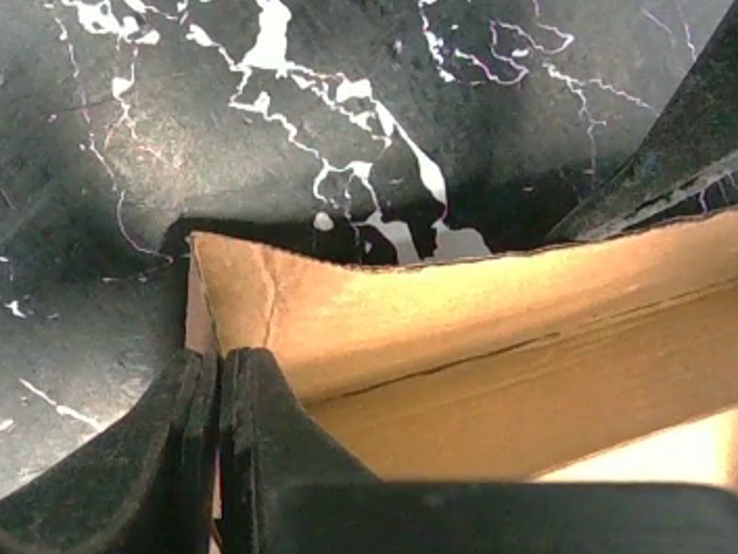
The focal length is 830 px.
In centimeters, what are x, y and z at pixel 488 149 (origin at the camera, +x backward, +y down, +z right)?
(-19.0, -2.9, 2.6)

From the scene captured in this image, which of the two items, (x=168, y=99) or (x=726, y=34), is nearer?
(x=726, y=34)

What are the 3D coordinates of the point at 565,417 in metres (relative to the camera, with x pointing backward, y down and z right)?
(-0.174, 0.029, 0.039)

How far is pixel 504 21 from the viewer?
183 mm

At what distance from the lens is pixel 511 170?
0.194 m

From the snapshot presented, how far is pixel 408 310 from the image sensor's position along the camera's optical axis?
181 millimetres

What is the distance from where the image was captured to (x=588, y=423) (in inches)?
6.72

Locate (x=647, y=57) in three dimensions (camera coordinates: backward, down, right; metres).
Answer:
(-0.201, -0.051, 0.064)

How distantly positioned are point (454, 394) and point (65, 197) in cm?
9.3

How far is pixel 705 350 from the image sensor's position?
0.188 m

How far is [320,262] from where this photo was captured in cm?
16.9

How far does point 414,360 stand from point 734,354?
0.222 feet

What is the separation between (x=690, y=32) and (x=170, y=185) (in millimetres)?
129

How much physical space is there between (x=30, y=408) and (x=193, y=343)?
3.7 centimetres

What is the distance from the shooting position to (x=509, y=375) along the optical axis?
0.619ft

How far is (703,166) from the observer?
0.129 m

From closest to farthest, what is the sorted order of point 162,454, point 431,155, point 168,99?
point 162,454
point 168,99
point 431,155

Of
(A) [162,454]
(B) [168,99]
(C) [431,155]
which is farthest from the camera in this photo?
(C) [431,155]

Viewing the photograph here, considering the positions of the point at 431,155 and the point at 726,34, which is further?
the point at 431,155

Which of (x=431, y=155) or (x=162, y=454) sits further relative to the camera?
(x=431, y=155)

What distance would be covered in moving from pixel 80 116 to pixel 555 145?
0.108 m

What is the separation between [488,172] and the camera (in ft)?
0.630

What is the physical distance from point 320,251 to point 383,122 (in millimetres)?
31
